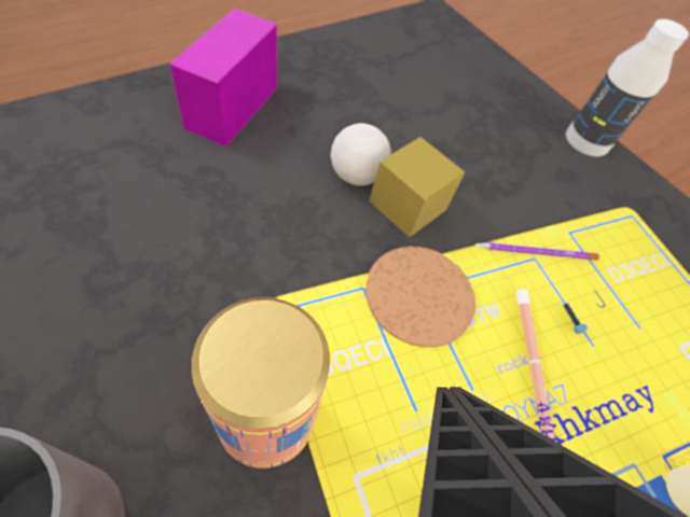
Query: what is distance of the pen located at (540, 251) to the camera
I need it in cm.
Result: 42.2 centimeters
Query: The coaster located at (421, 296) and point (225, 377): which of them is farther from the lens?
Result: the coaster located at (421, 296)
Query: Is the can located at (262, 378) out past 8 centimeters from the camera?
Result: yes
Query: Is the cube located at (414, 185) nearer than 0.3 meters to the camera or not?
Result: no
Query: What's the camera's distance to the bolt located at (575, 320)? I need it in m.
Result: 0.385 meters
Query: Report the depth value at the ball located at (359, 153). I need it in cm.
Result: 40.3 centimeters
